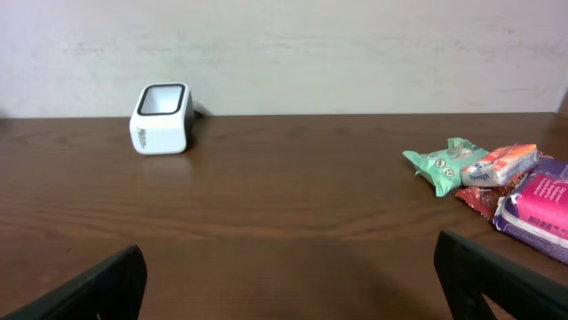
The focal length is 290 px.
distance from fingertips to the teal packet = 14 inches
